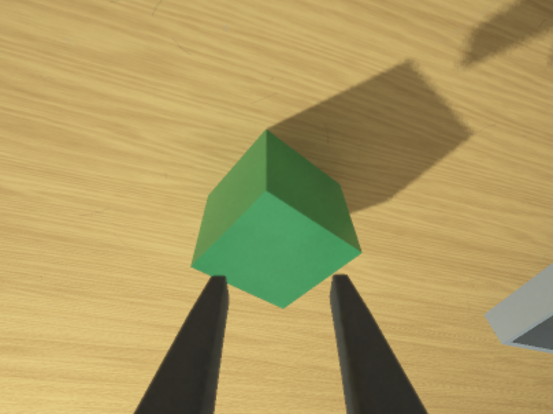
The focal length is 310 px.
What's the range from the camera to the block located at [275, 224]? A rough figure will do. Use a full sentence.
Relative to the camera, the block located at [275, 224] sits at a depth of 123 millimeters.
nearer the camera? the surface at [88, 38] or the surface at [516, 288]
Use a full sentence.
Depth-wise, of the surface at [88, 38] and the surface at [516, 288], the nearer is the surface at [88, 38].
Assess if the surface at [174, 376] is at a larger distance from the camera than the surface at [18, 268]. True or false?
false
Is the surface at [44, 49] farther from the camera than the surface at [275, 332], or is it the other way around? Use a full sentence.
Of the surface at [44, 49] and the surface at [275, 332], the one sitting further away is the surface at [275, 332].
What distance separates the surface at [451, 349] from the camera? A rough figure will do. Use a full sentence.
The camera sees the surface at [451, 349] at a depth of 302 millimeters.
